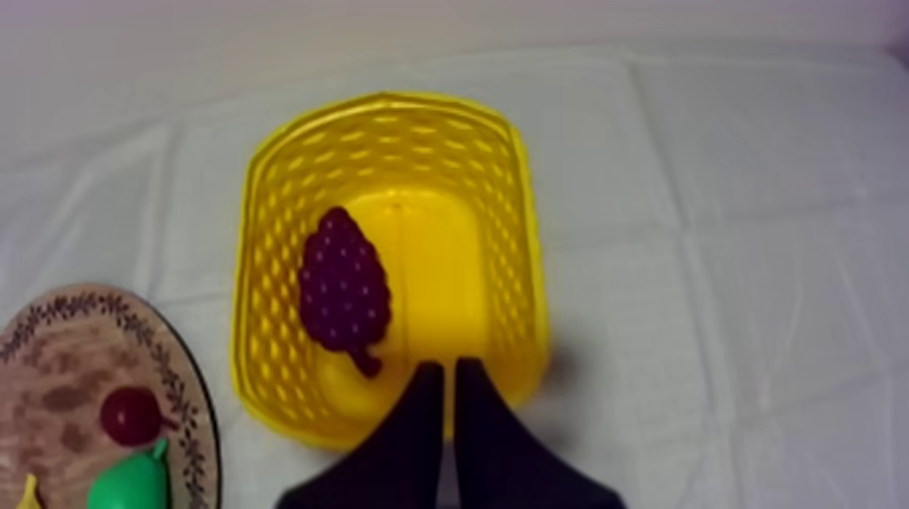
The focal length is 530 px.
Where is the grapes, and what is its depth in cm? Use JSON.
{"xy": [344, 284], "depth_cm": 34.2}
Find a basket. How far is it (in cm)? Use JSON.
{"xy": [528, 230], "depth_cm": 29.9}
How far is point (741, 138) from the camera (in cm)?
45.7
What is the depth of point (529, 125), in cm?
45.4
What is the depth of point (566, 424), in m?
0.364
